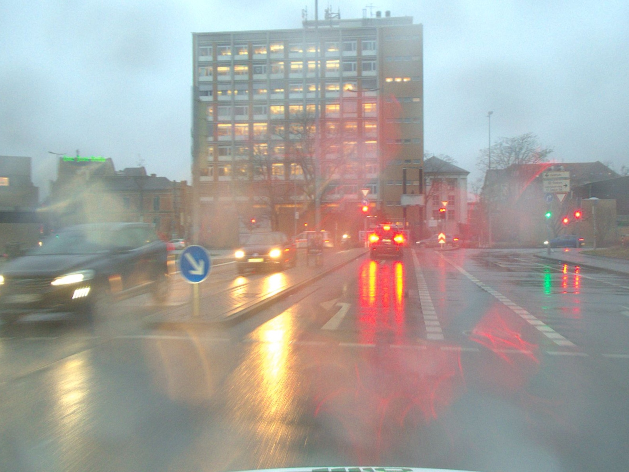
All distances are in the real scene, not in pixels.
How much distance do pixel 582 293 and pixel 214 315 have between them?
3592 centimetres

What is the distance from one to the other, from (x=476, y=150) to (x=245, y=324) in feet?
115

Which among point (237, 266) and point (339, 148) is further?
point (339, 148)

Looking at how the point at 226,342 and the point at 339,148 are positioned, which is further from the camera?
the point at 339,148

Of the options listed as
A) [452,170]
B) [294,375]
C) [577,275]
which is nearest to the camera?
[294,375]

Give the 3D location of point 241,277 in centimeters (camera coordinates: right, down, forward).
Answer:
(-119, 65, 1041)

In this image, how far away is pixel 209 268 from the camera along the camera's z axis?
33.8 ft

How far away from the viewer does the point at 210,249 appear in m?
10.4

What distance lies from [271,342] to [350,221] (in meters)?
41.2

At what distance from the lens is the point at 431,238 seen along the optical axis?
50322 mm

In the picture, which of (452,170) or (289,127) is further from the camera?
(452,170)

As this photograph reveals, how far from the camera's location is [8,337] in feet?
34.5

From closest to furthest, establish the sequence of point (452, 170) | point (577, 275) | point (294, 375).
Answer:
point (294, 375) → point (577, 275) → point (452, 170)

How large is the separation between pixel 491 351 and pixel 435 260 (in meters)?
42.6

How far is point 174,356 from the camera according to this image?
10.2 meters

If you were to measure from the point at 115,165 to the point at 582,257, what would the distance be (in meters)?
37.0

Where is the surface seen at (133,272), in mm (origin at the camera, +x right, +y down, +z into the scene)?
(-2892, 560, 10242)

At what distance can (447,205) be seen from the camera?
5307 cm

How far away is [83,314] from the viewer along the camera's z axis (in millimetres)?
9984

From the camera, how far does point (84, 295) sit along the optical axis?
1013cm

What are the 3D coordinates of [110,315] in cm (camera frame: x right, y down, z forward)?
(-318, 117, 998)

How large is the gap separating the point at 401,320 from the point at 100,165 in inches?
1673

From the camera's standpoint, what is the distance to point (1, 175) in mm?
51795
